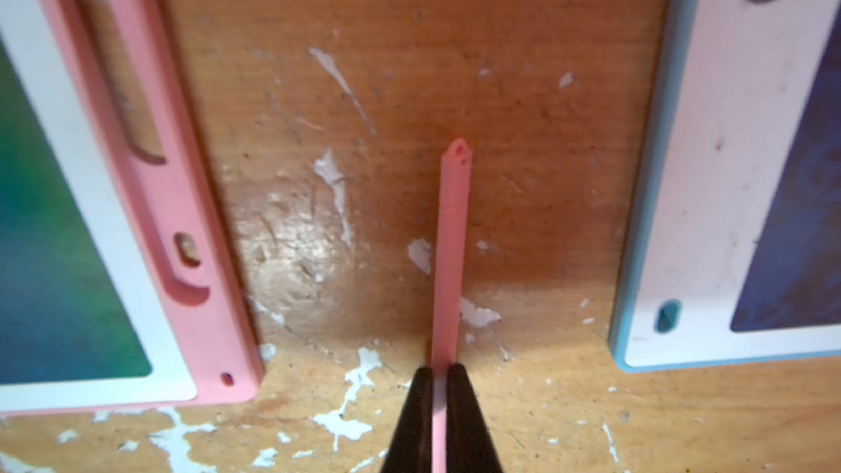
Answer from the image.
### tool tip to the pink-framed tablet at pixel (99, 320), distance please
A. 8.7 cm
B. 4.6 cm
A

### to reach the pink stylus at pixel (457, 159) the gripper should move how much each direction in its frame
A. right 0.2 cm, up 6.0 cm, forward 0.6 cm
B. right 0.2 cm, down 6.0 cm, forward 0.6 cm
A

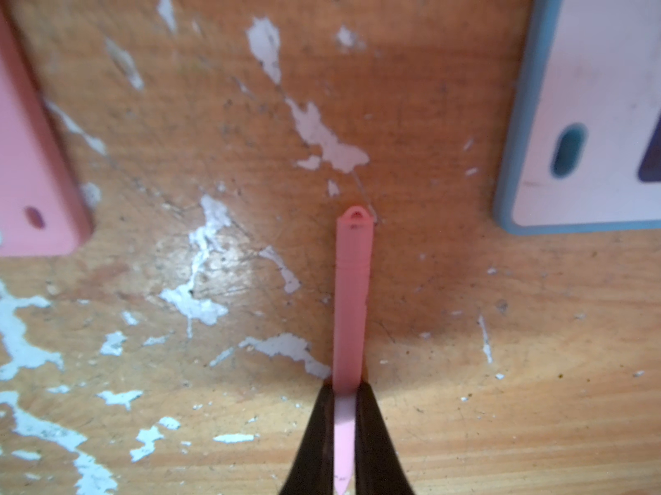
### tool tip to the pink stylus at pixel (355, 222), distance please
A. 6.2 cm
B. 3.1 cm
A

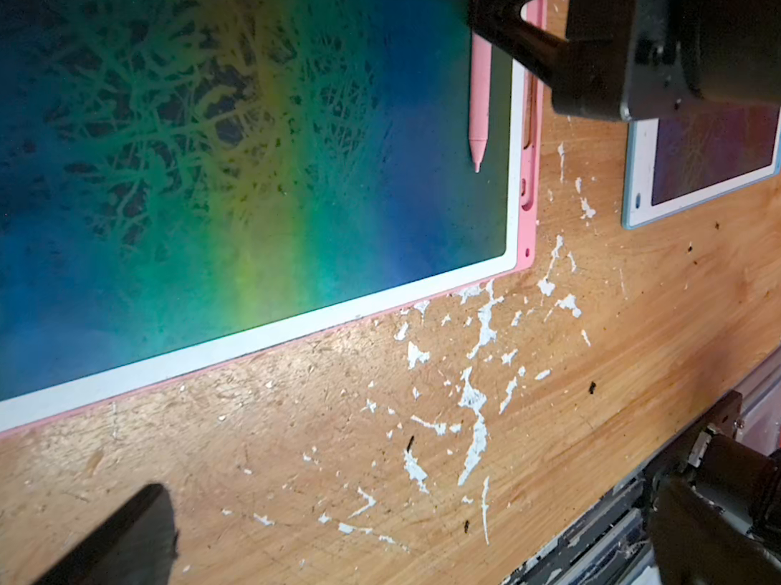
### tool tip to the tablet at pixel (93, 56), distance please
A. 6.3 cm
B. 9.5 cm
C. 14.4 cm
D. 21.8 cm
C

